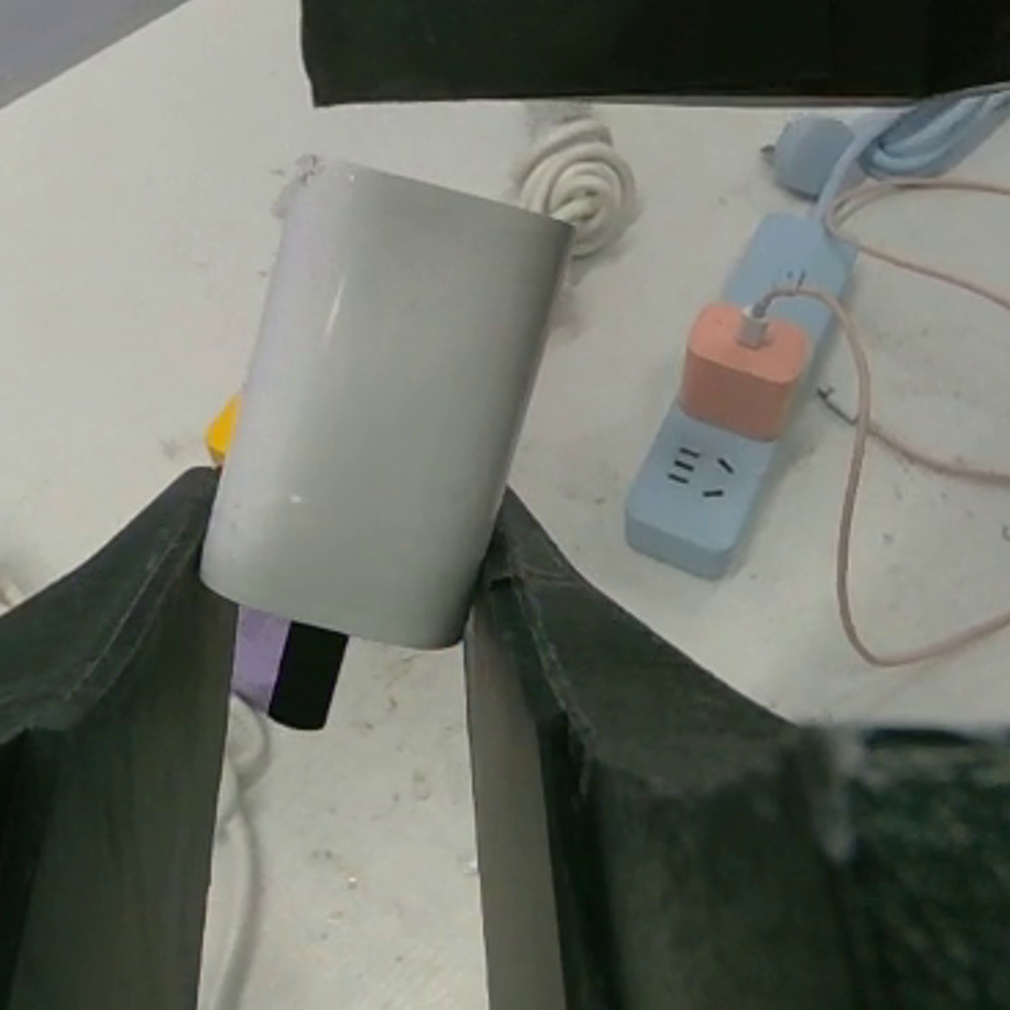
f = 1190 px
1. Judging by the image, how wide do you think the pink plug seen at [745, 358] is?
4.0 centimeters
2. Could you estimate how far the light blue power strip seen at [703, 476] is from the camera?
45.7 centimeters
